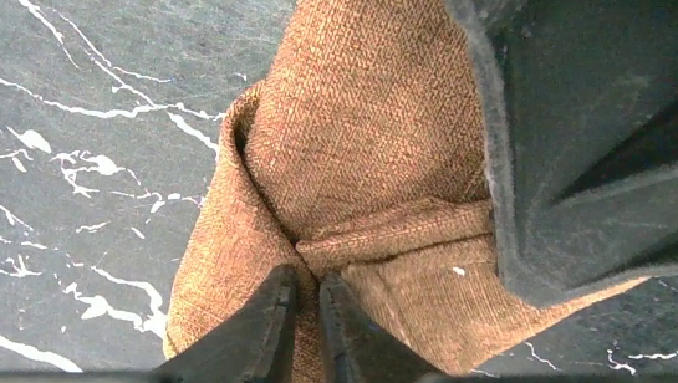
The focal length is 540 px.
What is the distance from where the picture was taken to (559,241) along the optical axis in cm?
10.8

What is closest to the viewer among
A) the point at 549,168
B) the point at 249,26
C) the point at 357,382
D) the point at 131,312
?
the point at 357,382

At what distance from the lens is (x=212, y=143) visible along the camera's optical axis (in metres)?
0.150

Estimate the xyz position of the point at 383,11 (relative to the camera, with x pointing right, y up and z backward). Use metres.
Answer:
(0.009, 0.039, -0.118)

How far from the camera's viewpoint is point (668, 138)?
8.1 cm

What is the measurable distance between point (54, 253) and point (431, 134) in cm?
12.9

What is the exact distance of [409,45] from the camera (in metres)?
0.121

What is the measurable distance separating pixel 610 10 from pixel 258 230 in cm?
9.3

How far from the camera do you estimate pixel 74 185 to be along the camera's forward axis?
6.35 inches

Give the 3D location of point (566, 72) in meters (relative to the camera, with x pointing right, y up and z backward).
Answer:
(0.033, 0.017, -0.080)

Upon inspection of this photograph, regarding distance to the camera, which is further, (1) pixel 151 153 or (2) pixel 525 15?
(1) pixel 151 153

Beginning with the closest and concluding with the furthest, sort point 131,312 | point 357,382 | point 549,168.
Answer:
point 357,382 < point 549,168 < point 131,312

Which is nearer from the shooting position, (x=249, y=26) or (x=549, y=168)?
(x=549, y=168)

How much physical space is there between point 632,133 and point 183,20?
4.11 inches

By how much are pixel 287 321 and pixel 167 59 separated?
3.06 inches

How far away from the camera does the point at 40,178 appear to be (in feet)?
0.529

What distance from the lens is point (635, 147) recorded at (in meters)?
0.086

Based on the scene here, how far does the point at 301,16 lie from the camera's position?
122 millimetres

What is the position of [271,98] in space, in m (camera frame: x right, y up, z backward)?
(-0.016, 0.022, -0.129)

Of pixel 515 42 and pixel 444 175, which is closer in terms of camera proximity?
pixel 515 42

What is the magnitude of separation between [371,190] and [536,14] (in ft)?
0.234

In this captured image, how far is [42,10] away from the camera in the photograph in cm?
13.8

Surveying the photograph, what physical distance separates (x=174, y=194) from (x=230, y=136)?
0.035 m
